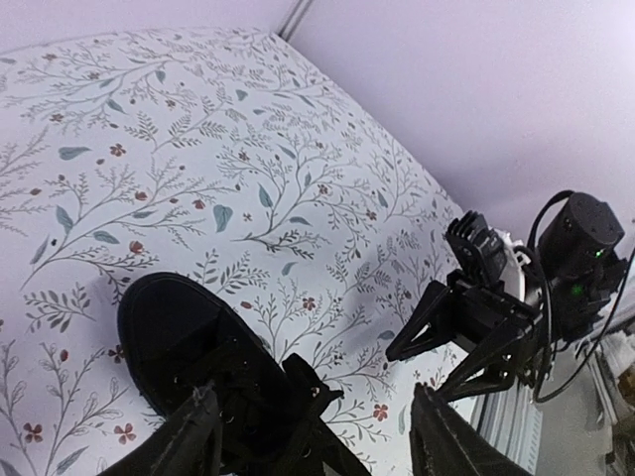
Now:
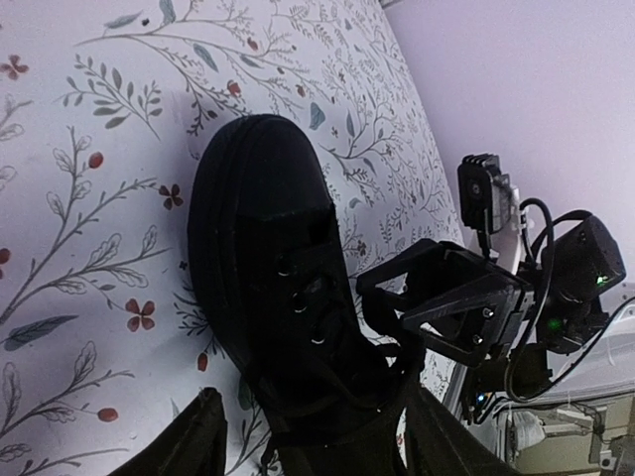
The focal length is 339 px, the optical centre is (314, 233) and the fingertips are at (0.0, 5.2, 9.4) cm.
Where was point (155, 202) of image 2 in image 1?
[108, 363]
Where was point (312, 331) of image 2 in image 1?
[220, 417]
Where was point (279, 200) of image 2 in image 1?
[168, 336]
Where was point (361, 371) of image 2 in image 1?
[273, 431]
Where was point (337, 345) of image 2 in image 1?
[245, 418]
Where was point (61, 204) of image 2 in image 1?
[56, 389]
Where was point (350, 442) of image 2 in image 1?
out of view
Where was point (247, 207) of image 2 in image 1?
[146, 353]
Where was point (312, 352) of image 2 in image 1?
[223, 432]
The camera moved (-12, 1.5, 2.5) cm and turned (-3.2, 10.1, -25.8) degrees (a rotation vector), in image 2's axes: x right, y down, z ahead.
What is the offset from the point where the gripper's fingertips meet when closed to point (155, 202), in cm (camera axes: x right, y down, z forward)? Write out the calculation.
In image 1: (108, 363)
Lens distortion: too large to triangulate
Depth ~ 13.6 cm
Right of the camera ~ -6.9 cm
Down from the camera ~ -1.3 cm
From the fingertips = (right, down, depth) - fingertips = (-6.9, -1.3, 13.6) - (0.0, 5.2, 9.4) = (-6.9, -6.5, 4.2) cm
Between the fingers? no
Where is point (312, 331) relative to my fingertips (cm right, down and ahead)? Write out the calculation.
In image 1: (220, 417)
Lens distortion: too large to triangulate
Depth ~ 13.6 cm
Right of the camera ~ -0.1 cm
Down from the camera ~ 4.1 cm
From the fingertips = (right, down, depth) - fingertips = (-0.1, 4.1, 13.6) - (0.0, 5.2, 9.4) = (-0.1, -1.1, 4.2) cm
Between the fingers? no
